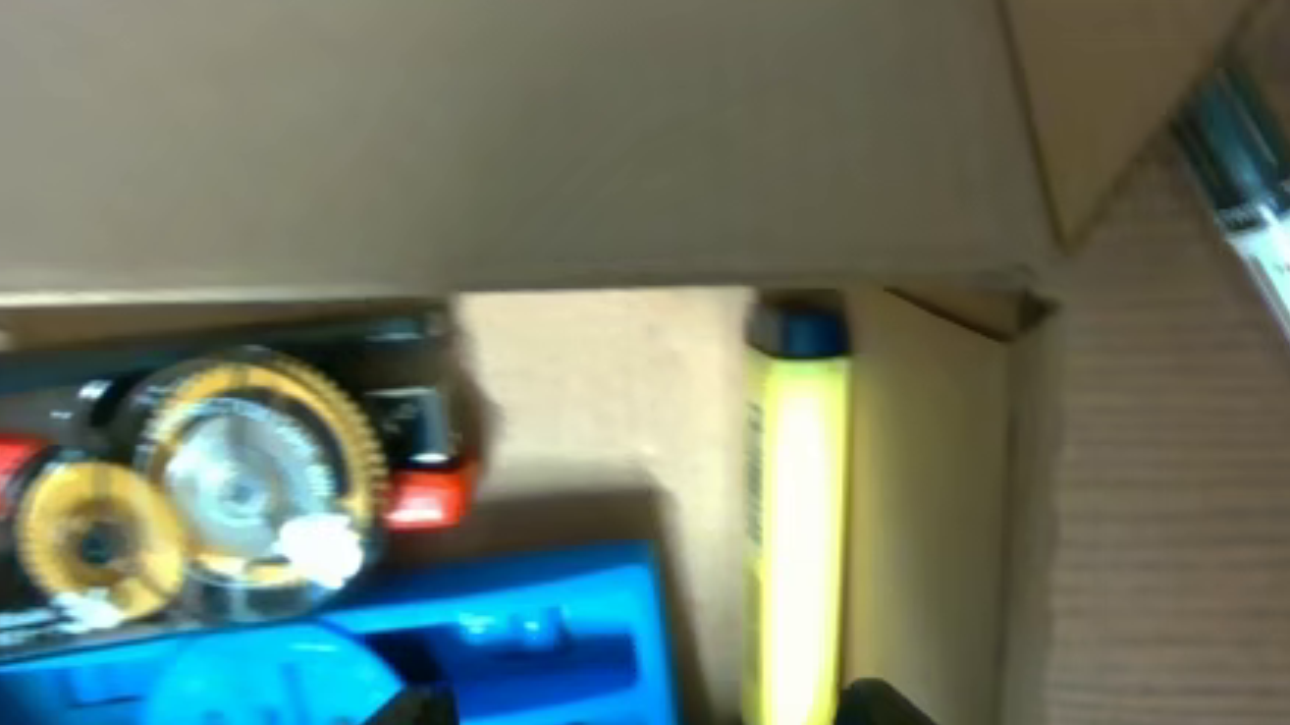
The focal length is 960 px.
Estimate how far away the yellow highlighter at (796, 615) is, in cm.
16.9
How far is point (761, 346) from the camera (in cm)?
17.0
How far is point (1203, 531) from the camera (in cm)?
18.7
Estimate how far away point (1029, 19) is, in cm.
8.9
